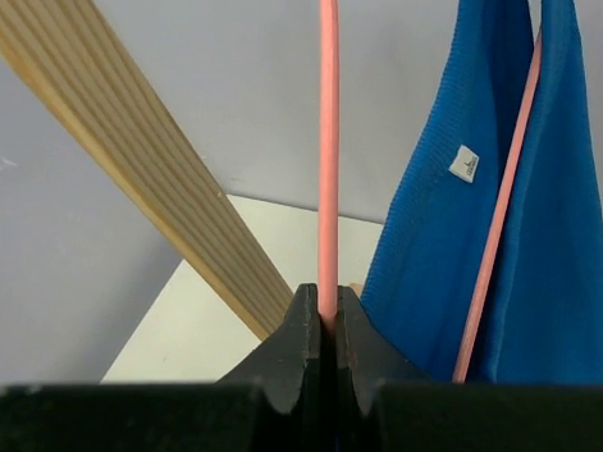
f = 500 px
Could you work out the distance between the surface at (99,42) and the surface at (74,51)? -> 1.4 cm
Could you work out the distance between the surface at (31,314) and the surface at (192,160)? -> 47.0 cm
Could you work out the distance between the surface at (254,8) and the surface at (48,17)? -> 30.3 cm
